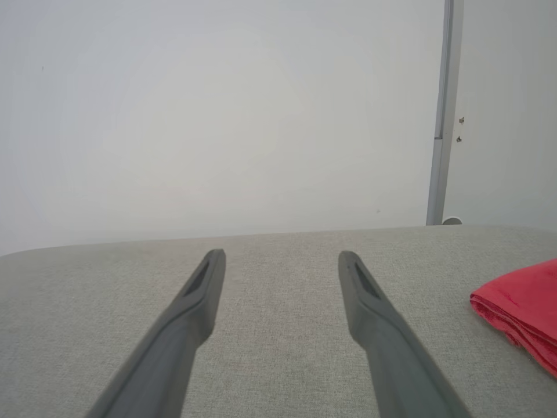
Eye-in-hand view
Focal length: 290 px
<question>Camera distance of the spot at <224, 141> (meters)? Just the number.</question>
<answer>0.602</answer>
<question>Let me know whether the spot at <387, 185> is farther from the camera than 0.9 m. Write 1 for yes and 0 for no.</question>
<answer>0</answer>
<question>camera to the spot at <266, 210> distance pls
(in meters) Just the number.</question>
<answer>0.657</answer>
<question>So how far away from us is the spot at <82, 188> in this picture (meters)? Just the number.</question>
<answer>0.670</answer>
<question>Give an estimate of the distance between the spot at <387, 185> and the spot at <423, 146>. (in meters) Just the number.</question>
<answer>0.103</answer>
